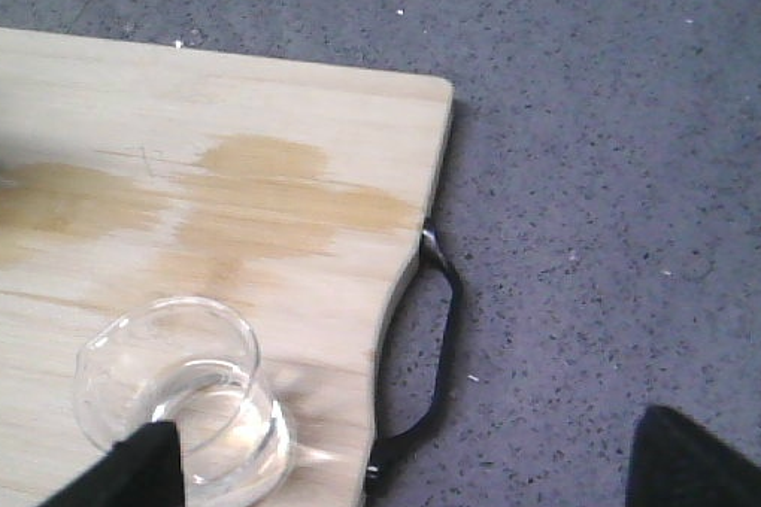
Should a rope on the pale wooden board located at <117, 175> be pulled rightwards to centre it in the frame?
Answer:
Yes
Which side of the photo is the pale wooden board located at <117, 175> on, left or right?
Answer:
Left
